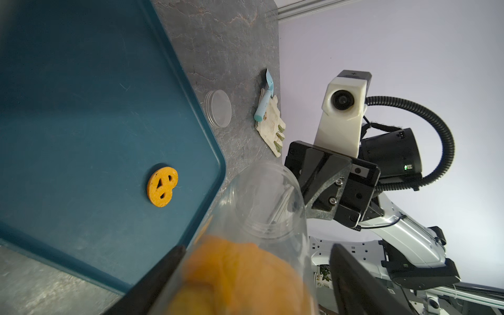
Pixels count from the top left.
Question: What two moves in the plane normal to the approach direction would put the TCP in line with the blue tray near (102, 117)?
Answer: Left 144 mm / up 42 mm.

Question: Is the blue tray near (102, 117) still farther away than 150 mm along the line the tool tip is pointing? (yes/no)
Answer: No.

